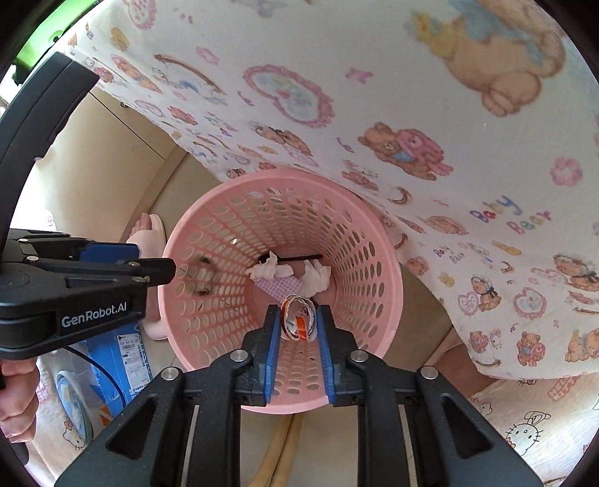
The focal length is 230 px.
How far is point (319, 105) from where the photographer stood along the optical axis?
0.065m

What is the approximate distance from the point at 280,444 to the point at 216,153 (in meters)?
0.423

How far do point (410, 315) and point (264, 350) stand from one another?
1.236 ft

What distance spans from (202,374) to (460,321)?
0.769 feet

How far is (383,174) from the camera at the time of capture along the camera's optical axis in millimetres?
97

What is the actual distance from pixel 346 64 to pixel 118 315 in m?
0.107

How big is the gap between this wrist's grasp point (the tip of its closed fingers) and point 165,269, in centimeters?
9.8

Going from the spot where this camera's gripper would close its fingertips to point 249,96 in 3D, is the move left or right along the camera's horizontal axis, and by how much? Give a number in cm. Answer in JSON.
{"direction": "left", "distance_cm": 2.2}

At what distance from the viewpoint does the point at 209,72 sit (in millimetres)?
65

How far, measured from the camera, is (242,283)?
391 millimetres

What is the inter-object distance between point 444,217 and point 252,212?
22.2cm

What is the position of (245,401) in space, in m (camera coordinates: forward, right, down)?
(0.063, -0.018, 0.049)

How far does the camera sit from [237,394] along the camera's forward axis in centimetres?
6.2

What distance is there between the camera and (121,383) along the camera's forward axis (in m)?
0.302

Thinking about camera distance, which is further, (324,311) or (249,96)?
(324,311)

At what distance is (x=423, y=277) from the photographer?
8.91 inches

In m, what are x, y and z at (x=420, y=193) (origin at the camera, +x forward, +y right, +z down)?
(0.093, 0.056, -0.027)

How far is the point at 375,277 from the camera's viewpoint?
236 millimetres

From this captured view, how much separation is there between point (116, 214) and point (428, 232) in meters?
0.537

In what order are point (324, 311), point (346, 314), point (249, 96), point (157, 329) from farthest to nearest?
point (157, 329) > point (346, 314) > point (324, 311) > point (249, 96)

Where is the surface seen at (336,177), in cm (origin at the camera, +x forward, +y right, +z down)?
(15.5, 2.6, -5.3)

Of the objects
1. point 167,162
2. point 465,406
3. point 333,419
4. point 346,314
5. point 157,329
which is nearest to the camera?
point 465,406

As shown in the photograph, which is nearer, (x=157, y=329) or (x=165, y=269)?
(x=165, y=269)

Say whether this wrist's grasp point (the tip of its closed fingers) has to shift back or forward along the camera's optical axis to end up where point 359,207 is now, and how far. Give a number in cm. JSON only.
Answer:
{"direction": "forward", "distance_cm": 7.7}

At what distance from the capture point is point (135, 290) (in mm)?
77

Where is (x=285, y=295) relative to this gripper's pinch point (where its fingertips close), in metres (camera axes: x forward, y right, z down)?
(0.271, -0.026, 0.038)

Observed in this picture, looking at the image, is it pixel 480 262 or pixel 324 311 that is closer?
pixel 324 311
